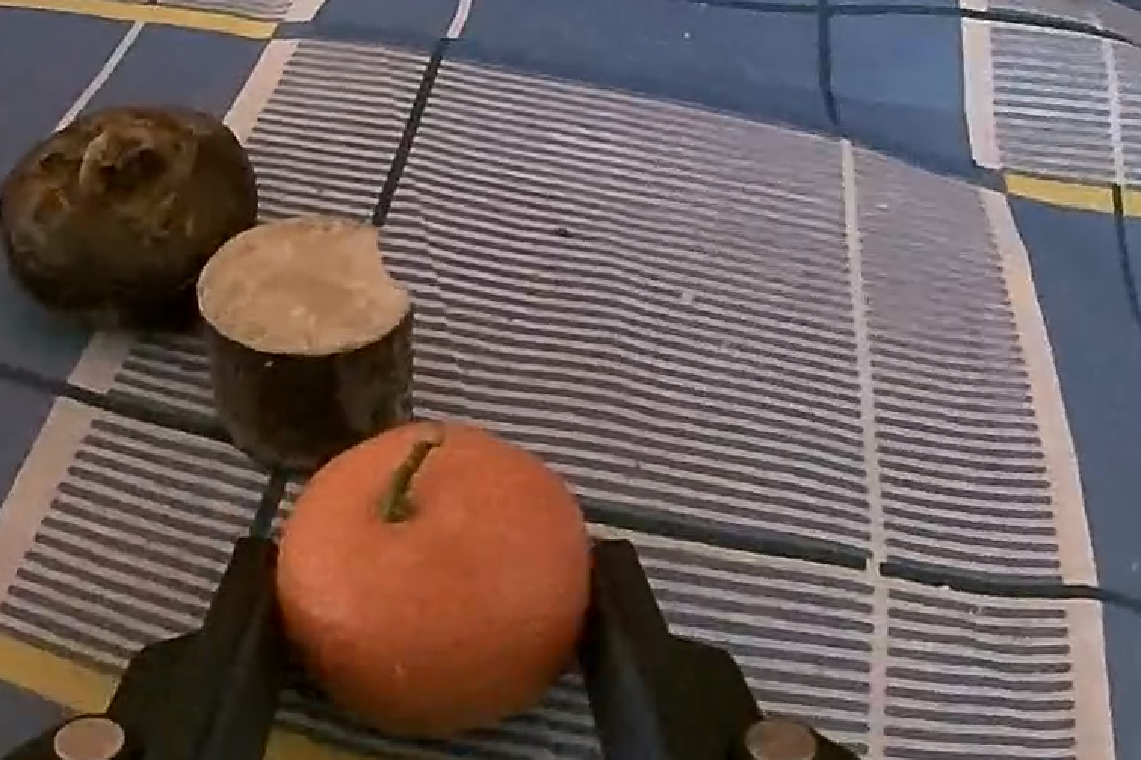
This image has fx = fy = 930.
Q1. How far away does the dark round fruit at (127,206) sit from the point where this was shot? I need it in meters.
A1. 0.143 m

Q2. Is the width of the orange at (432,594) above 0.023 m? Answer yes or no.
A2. Yes

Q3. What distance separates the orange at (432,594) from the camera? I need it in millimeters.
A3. 92 mm

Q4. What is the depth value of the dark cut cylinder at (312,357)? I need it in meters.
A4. 0.122 m

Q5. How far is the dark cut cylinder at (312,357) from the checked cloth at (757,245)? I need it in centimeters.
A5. 9.4 cm

